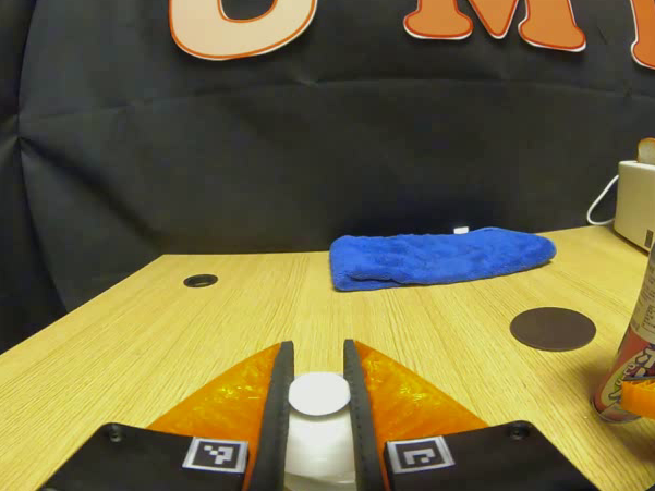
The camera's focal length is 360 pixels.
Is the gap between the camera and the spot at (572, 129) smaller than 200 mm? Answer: no
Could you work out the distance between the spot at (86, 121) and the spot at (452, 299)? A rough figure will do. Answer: ~700 mm
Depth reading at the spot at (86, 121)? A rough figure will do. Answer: ~502 mm
